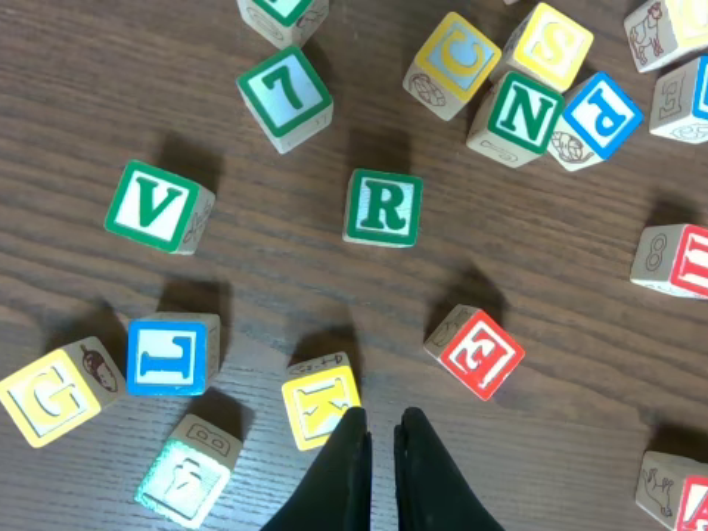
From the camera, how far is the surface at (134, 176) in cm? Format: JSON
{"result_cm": 19.4}

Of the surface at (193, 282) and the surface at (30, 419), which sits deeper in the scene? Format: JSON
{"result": "surface at (193, 282)"}

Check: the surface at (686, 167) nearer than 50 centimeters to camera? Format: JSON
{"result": true}

